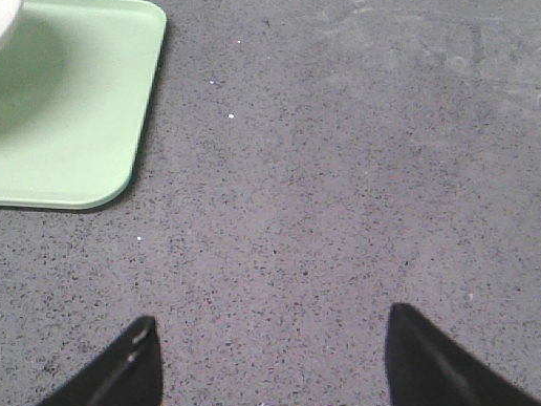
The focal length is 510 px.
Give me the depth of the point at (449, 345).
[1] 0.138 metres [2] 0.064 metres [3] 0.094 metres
3
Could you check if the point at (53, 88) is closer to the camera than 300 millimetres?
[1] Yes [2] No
2
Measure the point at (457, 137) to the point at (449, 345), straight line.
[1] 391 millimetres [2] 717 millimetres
1
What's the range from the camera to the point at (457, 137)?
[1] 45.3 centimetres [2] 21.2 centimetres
1
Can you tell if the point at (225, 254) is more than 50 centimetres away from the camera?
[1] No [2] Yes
1
